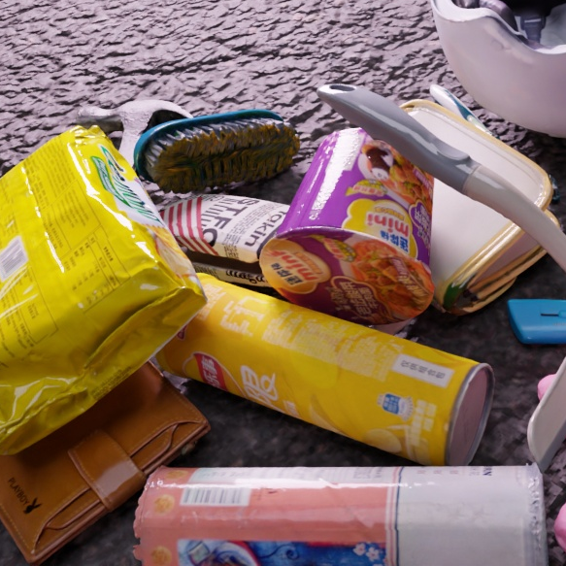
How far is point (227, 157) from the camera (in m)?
0.717
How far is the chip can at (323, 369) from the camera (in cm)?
56.5
